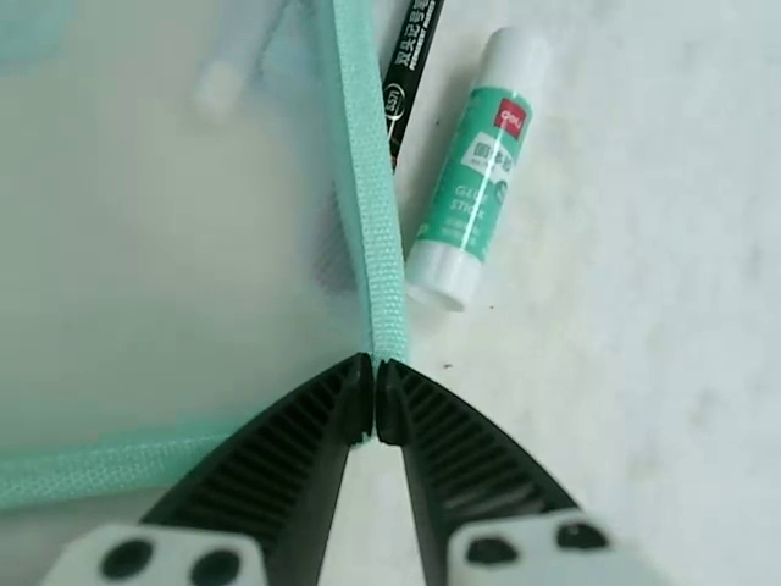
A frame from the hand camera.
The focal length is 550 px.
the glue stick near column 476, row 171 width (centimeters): 1.9
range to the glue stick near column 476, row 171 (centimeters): 15.2
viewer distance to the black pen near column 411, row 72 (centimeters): 16.6
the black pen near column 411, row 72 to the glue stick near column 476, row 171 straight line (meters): 0.040
